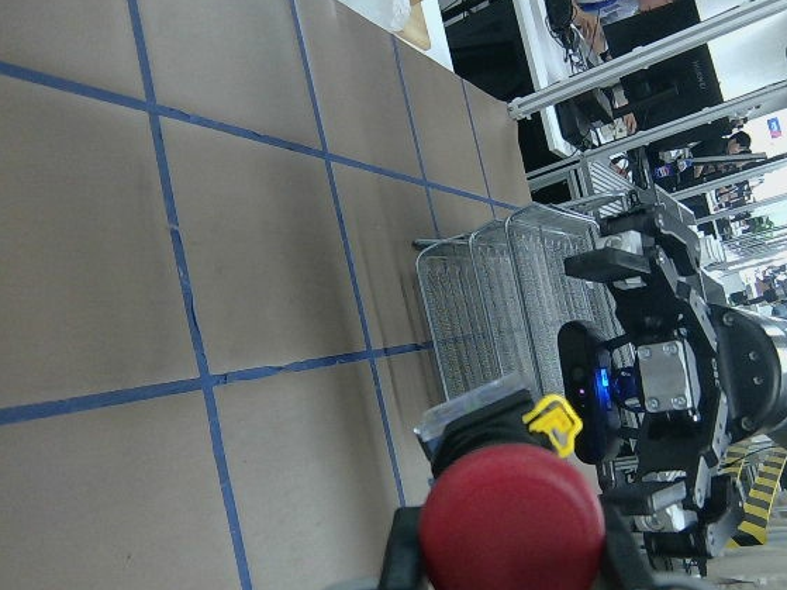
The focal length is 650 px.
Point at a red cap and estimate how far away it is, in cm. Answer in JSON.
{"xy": [513, 530], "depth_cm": 12.9}
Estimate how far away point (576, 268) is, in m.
0.272
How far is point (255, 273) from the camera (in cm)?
61.7
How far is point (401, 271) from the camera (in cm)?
85.5
